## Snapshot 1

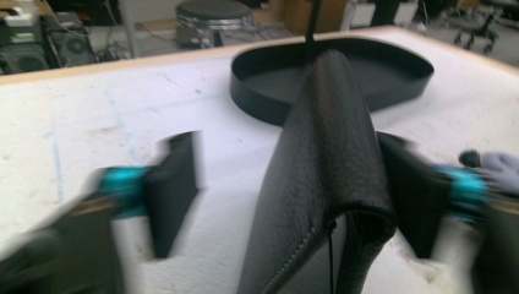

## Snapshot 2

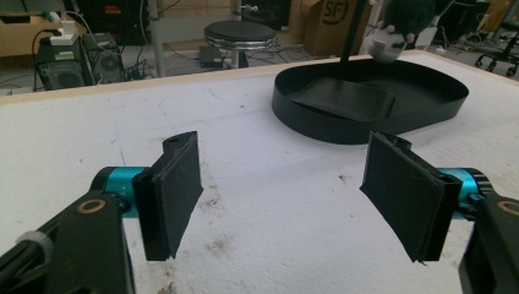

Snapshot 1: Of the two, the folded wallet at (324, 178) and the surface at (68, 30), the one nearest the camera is the folded wallet at (324, 178).
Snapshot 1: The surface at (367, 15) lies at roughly 212.0 centimeters from the camera.
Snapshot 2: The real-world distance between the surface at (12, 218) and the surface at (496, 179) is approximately 41.1 centimeters.
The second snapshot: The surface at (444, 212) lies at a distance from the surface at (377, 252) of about 13.1 centimeters.
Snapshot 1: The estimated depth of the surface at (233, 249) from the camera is 17.0 centimeters.
